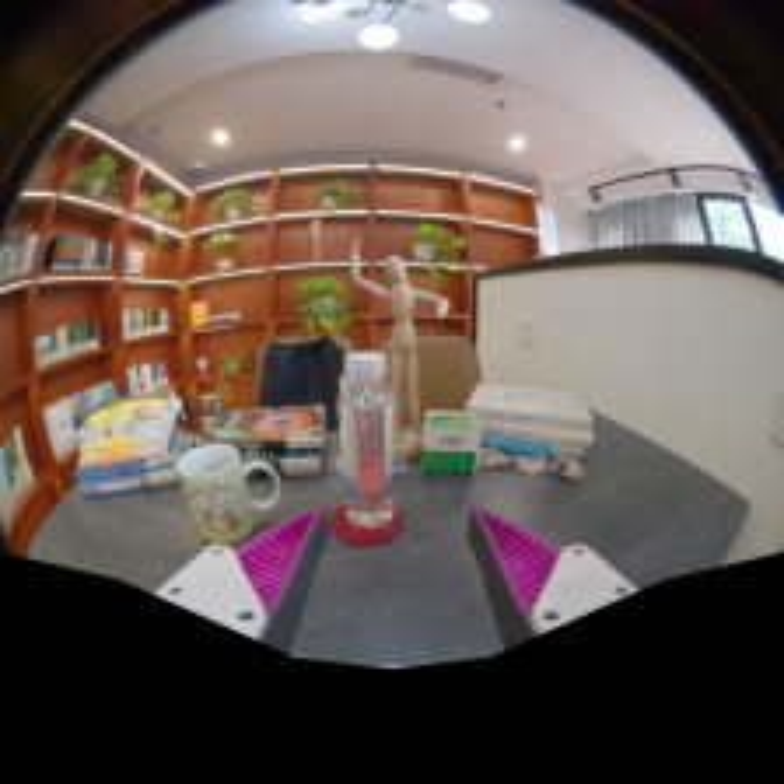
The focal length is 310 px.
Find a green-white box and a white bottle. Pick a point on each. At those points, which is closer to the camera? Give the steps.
Green-white box: pixel (453, 439), depth ≈ 43.1 cm
White bottle: pixel (365, 397), depth ≈ 28.7 cm
Depths: 28.7 < 43.1
Answer: white bottle
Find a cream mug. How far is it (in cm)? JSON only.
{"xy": [215, 474], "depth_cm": 25.6}
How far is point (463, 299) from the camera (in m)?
2.340
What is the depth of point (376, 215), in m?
2.028
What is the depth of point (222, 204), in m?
1.752
